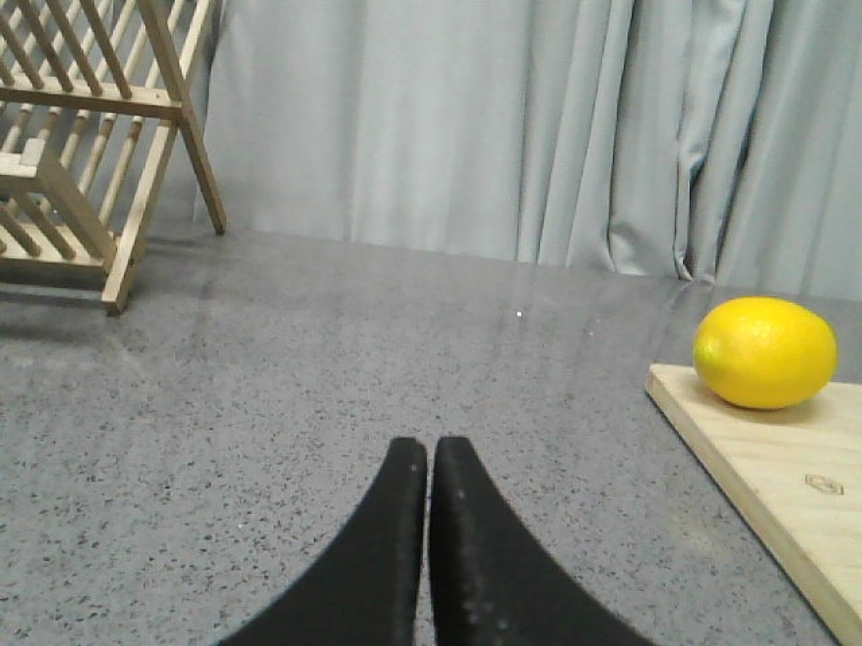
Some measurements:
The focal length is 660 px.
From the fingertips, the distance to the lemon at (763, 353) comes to 31.0 centimeters.
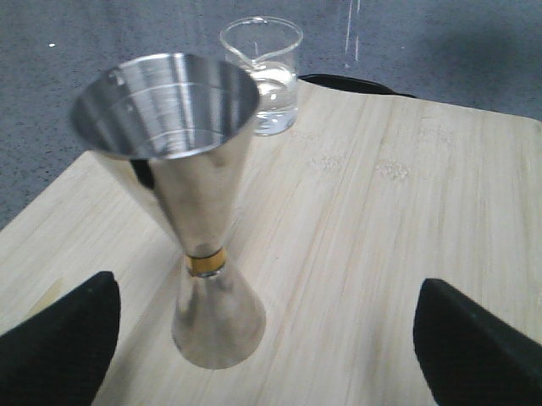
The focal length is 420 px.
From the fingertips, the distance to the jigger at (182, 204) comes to 3.7 centimeters.
